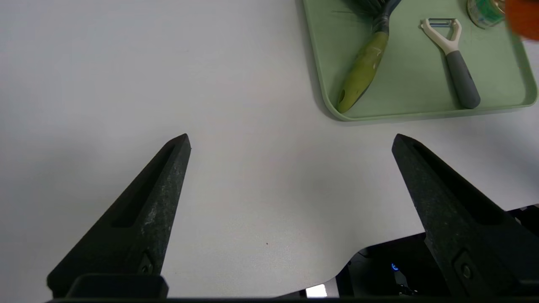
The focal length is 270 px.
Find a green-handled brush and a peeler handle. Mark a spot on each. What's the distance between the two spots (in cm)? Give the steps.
Green-handled brush: pixel (358, 83), depth ≈ 30.8 cm
Peeler handle: pixel (463, 81), depth ≈ 37.2 cm
Offset in the image plane ≈ 16.9 cm
Depth offset = 37.2 − 30.8 = 6.4 cm
Total distance = √(offset in the image plane² + depth offset²) = √(16.9² + 6.4²) = 18.1 cm
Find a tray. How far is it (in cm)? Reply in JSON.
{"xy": [410, 91], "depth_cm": 36.2}
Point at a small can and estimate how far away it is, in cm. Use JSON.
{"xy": [485, 17], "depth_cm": 41.8}
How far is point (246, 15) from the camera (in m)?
0.32
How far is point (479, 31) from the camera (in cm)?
42.7
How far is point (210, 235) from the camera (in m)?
0.26
